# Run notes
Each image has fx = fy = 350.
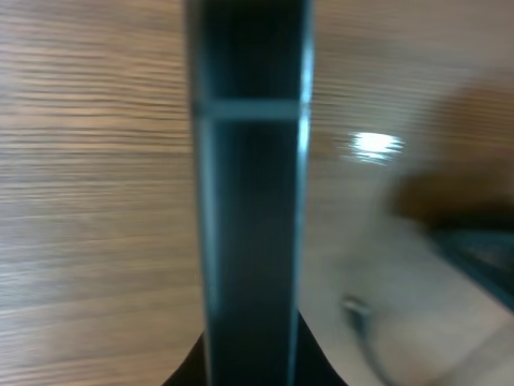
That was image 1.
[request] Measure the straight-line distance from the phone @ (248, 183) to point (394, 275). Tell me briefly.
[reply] That's roughly 22.4 cm.
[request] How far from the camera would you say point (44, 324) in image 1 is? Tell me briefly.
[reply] I'd say 17.9 cm.
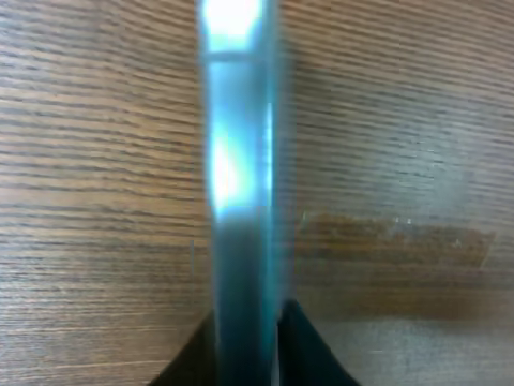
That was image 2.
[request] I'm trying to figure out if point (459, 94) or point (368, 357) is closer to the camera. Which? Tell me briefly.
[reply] Point (459, 94) is the nearer one.
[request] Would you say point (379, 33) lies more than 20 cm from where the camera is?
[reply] no
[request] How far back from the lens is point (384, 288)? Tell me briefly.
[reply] Maybe 13.7 cm.
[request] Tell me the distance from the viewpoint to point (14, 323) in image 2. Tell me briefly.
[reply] I'd estimate 10.7 cm.
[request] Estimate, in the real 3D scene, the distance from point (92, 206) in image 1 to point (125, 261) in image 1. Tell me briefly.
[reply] It comes to 3.4 cm.
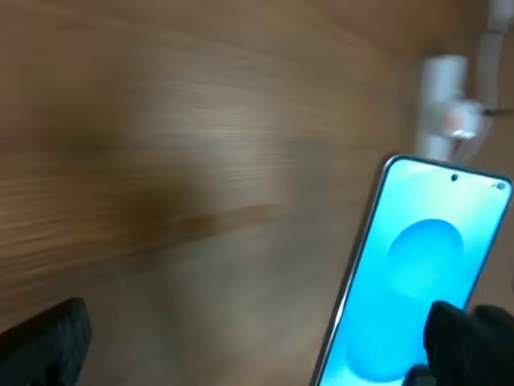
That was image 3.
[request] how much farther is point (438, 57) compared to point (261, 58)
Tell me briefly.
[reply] It's 27.9 cm deeper.
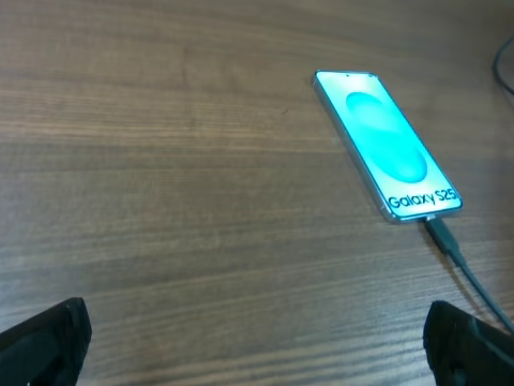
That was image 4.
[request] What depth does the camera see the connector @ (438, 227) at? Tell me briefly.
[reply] About 23.2 cm.
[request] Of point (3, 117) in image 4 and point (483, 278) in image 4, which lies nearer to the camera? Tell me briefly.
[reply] Point (3, 117) in image 4, I think.
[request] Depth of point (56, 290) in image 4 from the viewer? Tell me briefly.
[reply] It's roughly 14.7 cm from the lens.
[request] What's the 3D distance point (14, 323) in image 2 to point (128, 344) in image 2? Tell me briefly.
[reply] roughly 3.5 cm
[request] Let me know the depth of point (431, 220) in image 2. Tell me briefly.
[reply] I'd estimate 13.3 cm.
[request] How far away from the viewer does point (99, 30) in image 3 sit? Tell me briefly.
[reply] 14.8 cm.
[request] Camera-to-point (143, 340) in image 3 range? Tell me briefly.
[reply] Around 20.2 cm.
